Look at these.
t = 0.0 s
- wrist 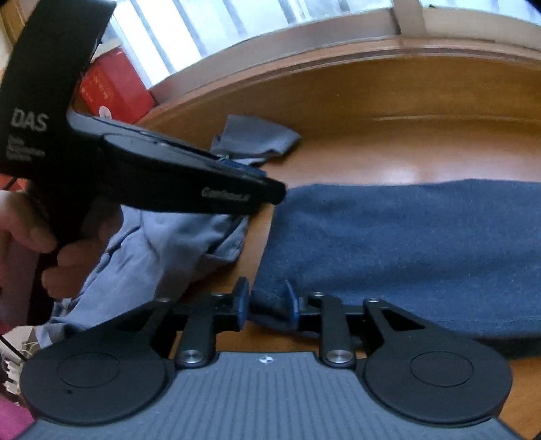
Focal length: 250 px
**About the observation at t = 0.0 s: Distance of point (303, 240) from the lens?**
18.5 cm, roughly.

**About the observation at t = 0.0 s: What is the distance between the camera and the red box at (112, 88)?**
Depth: 40.1 cm.

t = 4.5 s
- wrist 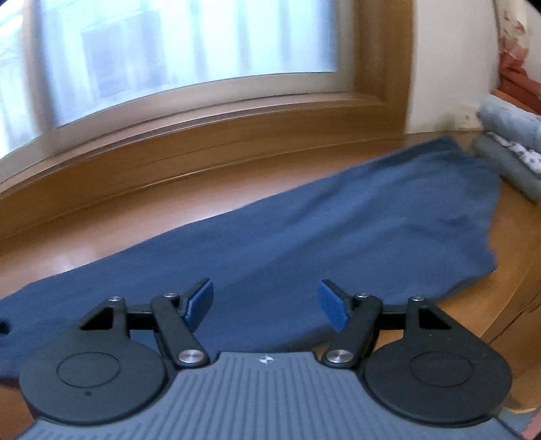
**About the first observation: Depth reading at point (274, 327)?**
Somewhere near 15.2 cm.

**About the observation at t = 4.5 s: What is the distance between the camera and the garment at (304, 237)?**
27.2 cm from the camera.

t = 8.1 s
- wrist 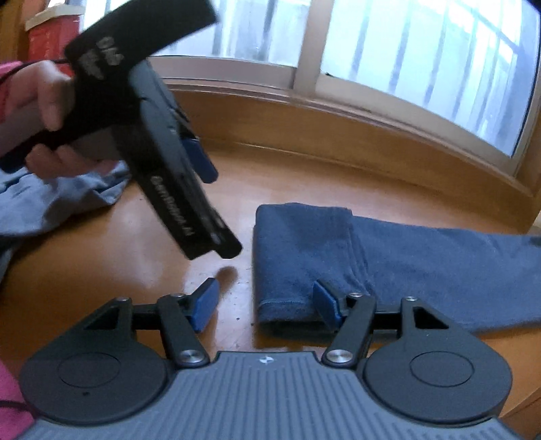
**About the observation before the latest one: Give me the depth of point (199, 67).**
I'd say 45.3 cm.

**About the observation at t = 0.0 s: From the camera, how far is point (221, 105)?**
That's 35.2 cm.

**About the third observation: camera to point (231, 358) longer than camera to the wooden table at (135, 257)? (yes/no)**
no

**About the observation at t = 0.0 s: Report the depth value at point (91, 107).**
43.3 cm, roughly.

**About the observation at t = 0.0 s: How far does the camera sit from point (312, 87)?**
That's 29.7 cm.

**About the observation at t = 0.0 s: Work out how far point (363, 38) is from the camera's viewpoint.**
It's about 29.0 cm away.

